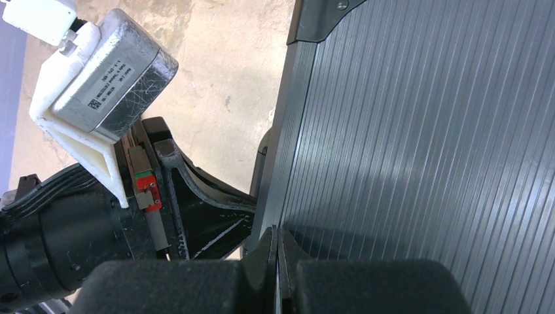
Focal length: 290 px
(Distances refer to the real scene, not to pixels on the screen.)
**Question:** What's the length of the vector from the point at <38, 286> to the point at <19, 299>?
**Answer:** I'd say 10 millimetres.

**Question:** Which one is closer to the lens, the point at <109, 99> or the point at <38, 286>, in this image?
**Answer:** The point at <109, 99>.

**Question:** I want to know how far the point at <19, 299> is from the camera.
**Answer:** Estimated at 129 millimetres.

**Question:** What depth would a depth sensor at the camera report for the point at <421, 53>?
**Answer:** I'd estimate 121 millimetres.

